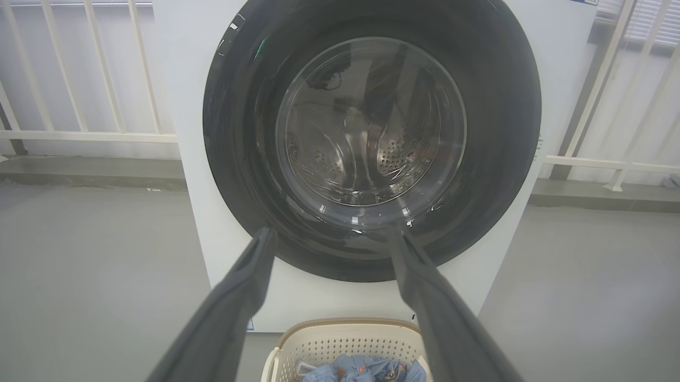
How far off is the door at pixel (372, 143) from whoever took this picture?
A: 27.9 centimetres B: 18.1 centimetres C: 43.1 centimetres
C
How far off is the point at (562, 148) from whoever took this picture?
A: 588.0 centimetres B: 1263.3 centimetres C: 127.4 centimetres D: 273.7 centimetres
C
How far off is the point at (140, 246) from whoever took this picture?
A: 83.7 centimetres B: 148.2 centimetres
A
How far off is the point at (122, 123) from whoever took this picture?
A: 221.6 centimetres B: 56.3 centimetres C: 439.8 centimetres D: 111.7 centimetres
D
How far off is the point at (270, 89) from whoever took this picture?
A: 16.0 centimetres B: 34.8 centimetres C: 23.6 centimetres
B
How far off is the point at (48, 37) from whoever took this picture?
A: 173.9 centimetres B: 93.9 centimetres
B
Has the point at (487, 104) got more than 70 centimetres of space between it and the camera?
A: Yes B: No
B
